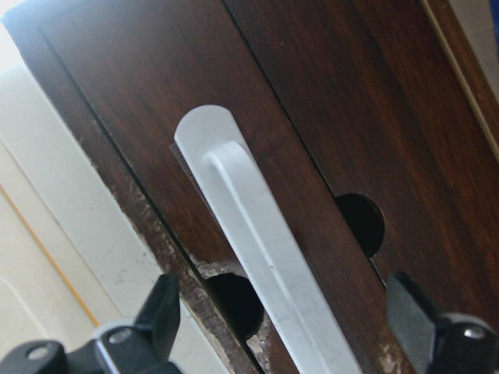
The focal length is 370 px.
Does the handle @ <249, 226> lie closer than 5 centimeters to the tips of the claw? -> yes
